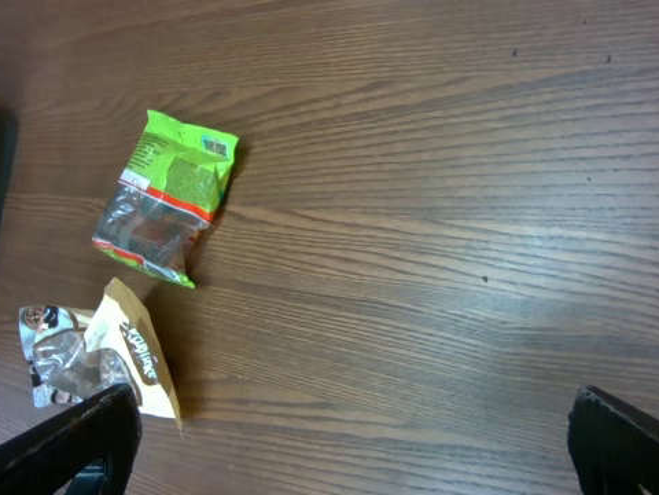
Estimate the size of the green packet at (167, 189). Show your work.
True span ≈ 15.4 cm
Edge pixels: (140, 269), (189, 125)
Span in pixels = √((189 - 140)² + (269 - 125)²) = 152 px
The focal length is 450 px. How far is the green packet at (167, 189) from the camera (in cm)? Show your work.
Distance = focal length · true span / span in pixels = 450 · 15.4 / 152 = 45.6 cm
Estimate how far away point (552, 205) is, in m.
0.331
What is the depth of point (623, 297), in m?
0.307
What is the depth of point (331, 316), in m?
0.392
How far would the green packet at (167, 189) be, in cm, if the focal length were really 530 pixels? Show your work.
Distance = focal length · true span / span in pixels = 530 · 15.4 / 152 = 53.7 cm
